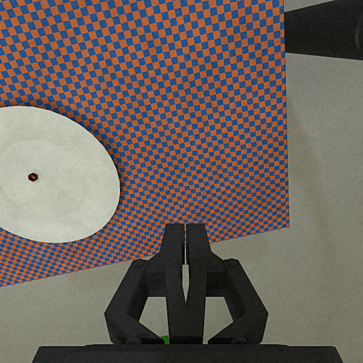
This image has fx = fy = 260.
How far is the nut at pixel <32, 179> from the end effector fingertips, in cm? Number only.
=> 39.1
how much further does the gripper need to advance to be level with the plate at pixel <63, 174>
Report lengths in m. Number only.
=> 0.277
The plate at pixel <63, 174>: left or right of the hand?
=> left
